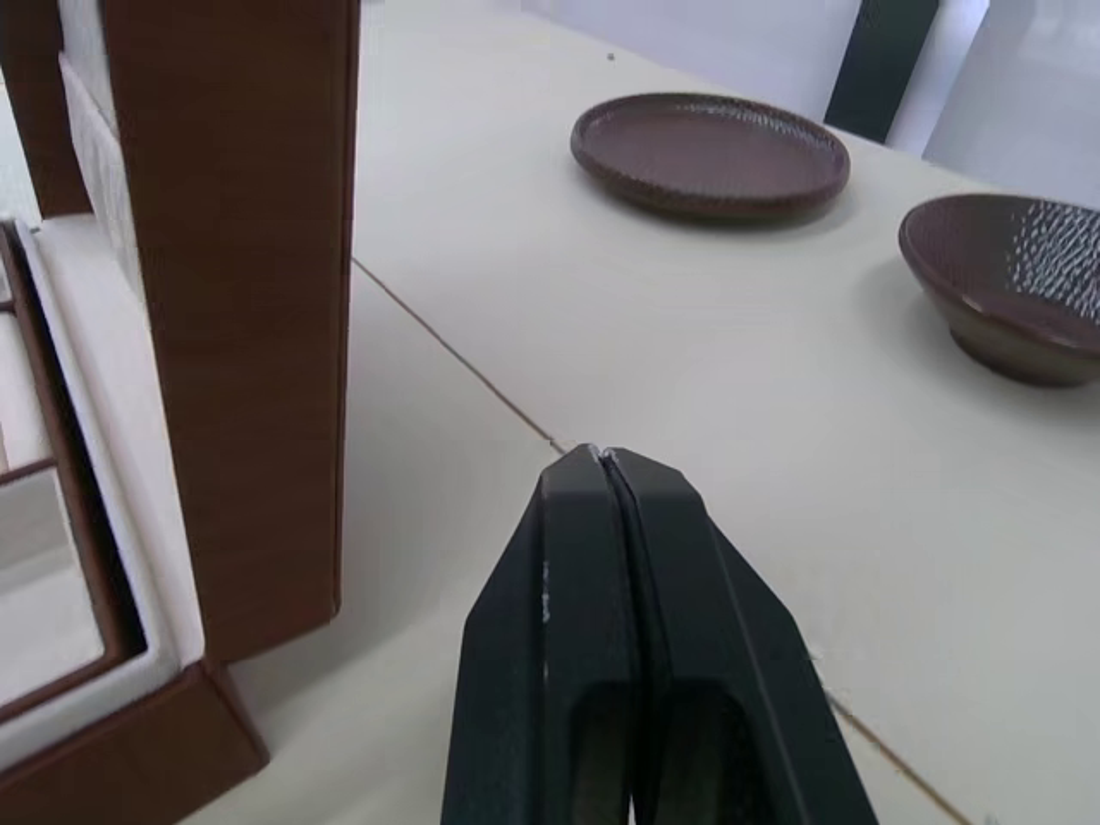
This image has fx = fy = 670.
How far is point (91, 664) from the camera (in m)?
0.12
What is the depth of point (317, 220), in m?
0.10
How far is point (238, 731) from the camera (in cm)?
14.5
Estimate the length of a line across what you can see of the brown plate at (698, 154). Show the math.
Actual size ≈ 16.4 cm
Endpoints: (571, 143), (848, 169)
Size in pixels = √((848 − 571)² + (169 − 143)²) = 278 px
